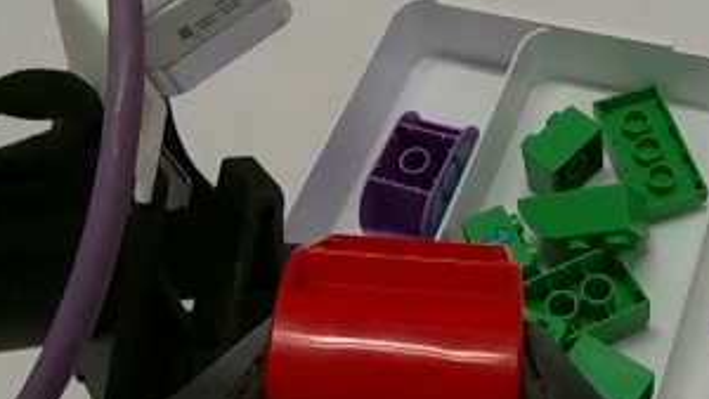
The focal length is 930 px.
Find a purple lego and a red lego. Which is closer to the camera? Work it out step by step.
Purple lego: pixel (419, 171), depth ≈ 39.8 cm
Red lego: pixel (391, 329), depth ≈ 11.5 cm
Depths: 11.5 < 39.8
Closer: red lego
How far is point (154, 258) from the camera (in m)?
0.26
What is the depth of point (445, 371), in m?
0.11
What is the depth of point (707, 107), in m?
0.43
